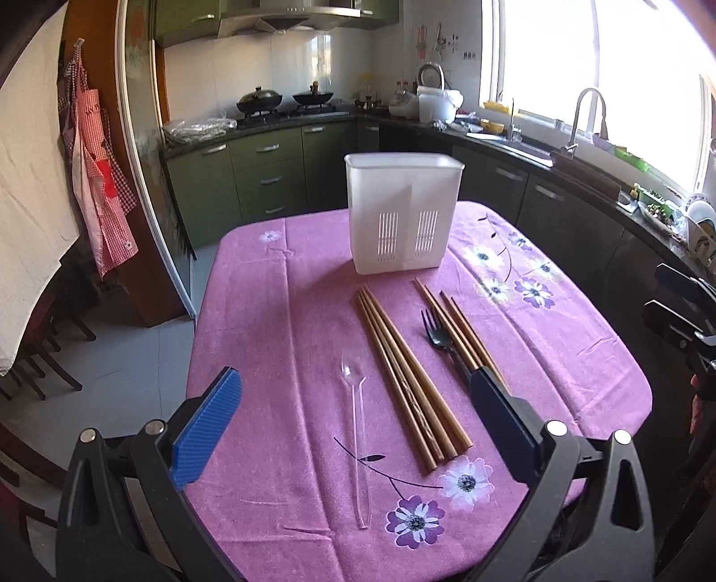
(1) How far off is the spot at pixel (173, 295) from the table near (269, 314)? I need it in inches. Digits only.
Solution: 45.7
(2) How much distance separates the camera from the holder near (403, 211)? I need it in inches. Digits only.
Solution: 12.7
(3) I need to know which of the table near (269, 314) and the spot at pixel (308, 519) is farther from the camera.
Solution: table near (269, 314)
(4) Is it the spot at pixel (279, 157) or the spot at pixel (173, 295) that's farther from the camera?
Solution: spot at pixel (279, 157)
